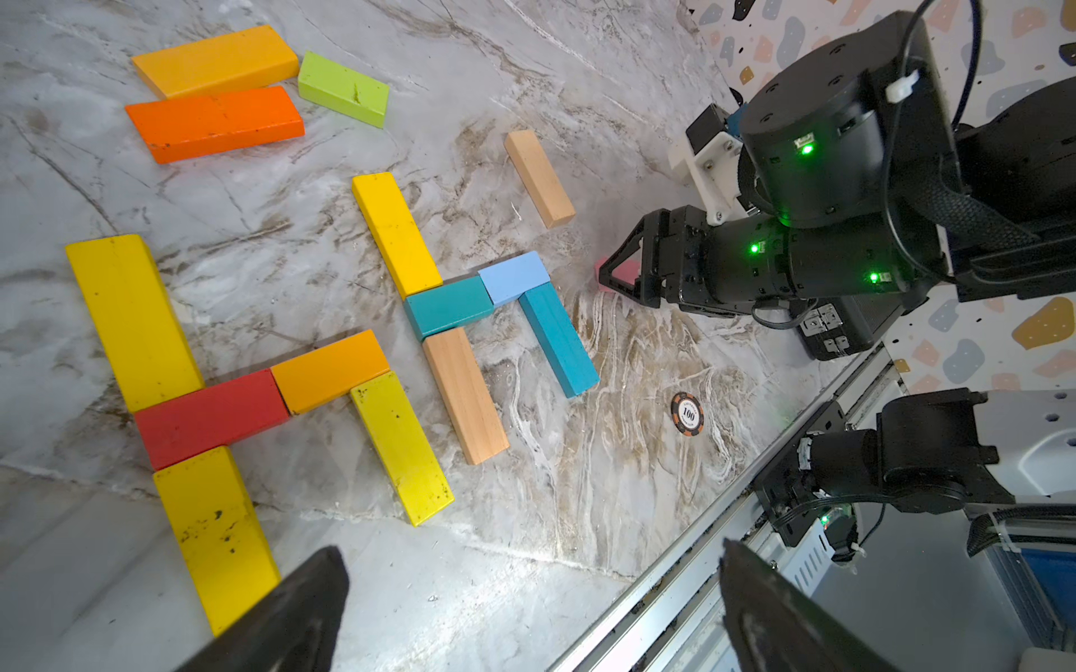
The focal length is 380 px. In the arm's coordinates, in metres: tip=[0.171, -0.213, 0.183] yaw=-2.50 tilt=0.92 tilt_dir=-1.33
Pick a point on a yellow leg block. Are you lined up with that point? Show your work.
Yellow leg block: pixel (401, 447)
Spot straight below the gripper: (412, 527)
Error right in the picture ≈ -0.011 m
Error up in the picture ≈ 0.043 m
Picture right, in the arm's axes = (cos(yaw), sin(yaw)) = (cos(-2.50), sin(-2.50)) = (-0.801, -0.598)
Picture up, in the arm's axes = (-sin(yaw), cos(yaw)) = (0.598, -0.801)
Move = error right × picture right + error up × picture up = -0.011 × (-0.801, -0.598) + 0.043 × (0.598, -0.801) = (0.035, -0.028) m
Goal = tip + move = (0.171, -0.213) + (0.035, -0.028) = (0.206, -0.241) m
Distance to move = √(0.035² + (-0.028)²) = 0.045 m
Lined up (within 0.02 m)? 0.045 ≥ 0.02, so no
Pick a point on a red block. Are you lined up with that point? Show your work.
Red block: pixel (213, 416)
Spot straight below the gripper: (412, 527)
Error right in the picture ≈ -0.109 m
Error up in the picture ≈ 0.054 m
Picture right, in the arm's axes = (cos(yaw), sin(yaw)) = (cos(-2.50), sin(-2.50)) = (-0.801, -0.598)
Picture up, in the arm's axes = (-sin(yaw), cos(yaw)) = (0.598, -0.801)
Move = error right × picture right + error up × picture up = -0.109 × (-0.801, -0.598) + 0.054 × (0.598, -0.801) = (0.120, 0.022) m
Goal = tip + move = (0.171, -0.213) + (0.120, 0.022) = (0.291, -0.191) m
Distance to move = √(0.120² + 0.022²) = 0.122 m
Lined up (within 0.02 m)? 0.122 ≥ 0.02, so no
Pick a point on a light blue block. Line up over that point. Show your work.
Light blue block: pixel (515, 276)
Spot straight below the gripper: (412, 527)
Error right in the picture ≈ 0.063 m
Error up in the picture ≈ 0.174 m
Picture right, in the arm's axes = (cos(yaw), sin(yaw)) = (cos(-2.50), sin(-2.50)) = (-0.801, -0.598)
Picture up, in the arm's axes = (-sin(yaw), cos(yaw)) = (0.598, -0.801)
Move = error right × picture right + error up × picture up = 0.063 × (-0.801, -0.598) + 0.174 × (0.598, -0.801) = (0.054, -0.177) m
Goal = tip + move = (0.171, -0.213) + (0.054, -0.177) = (0.225, -0.390) m
Distance to move = √(0.054² + (-0.177)²) = 0.185 m
Lined up before moving (within 0.02 m)? 0.185 ≥ 0.02, so no
